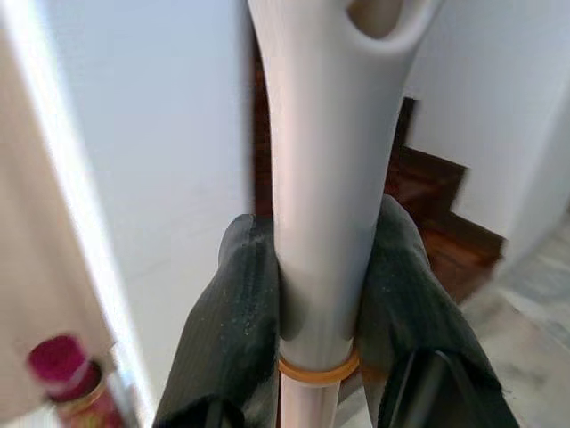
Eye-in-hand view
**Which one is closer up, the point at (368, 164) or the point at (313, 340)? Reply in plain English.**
It looks like the point at (368, 164) is nearer.

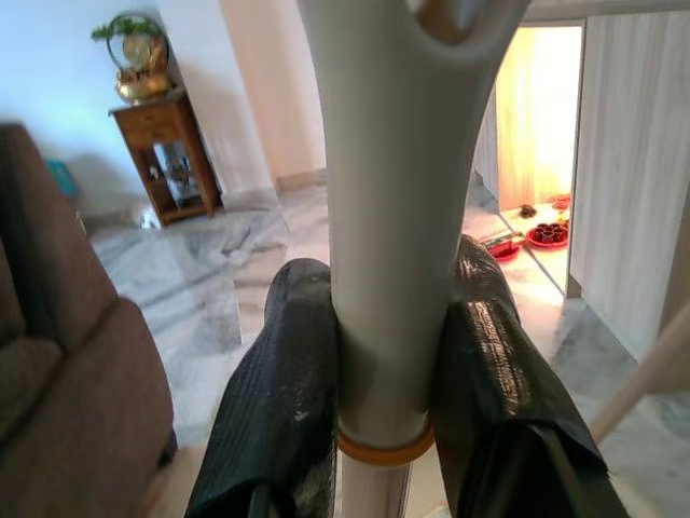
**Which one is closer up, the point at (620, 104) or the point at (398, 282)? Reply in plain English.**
It looks like the point at (398, 282) is nearer.

